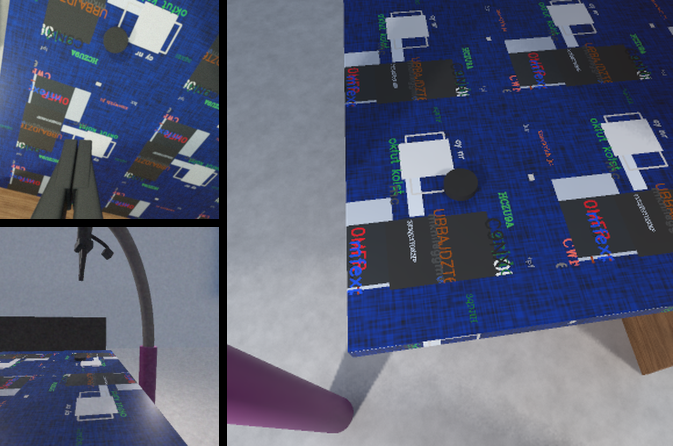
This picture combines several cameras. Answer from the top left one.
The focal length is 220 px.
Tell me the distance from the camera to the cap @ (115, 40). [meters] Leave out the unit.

0.393

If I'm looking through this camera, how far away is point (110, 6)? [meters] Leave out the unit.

0.372

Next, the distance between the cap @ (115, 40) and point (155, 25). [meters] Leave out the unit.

0.074

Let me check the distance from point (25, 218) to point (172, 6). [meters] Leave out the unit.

0.625

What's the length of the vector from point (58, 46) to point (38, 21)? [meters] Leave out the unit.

0.054

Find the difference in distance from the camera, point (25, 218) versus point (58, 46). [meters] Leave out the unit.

0.191

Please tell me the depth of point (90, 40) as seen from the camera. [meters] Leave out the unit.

0.404

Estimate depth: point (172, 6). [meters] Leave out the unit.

0.374

